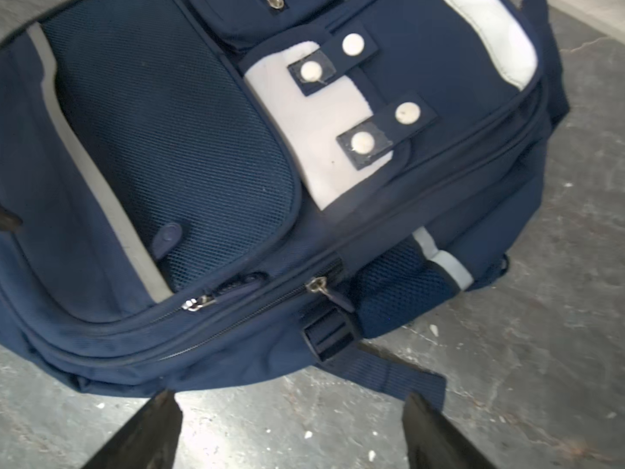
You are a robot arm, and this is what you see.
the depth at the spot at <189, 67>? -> Maybe 7.7 in.
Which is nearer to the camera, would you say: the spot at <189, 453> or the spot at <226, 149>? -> That would be the spot at <226, 149>.
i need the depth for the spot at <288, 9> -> It's about 8.2 in away.
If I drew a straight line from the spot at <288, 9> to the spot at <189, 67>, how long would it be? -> Somewhere around 3.2 in.
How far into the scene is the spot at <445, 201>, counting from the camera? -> 7.6 in, roughly.
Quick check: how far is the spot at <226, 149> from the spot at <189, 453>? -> Roughly 8.9 in in a straight line.
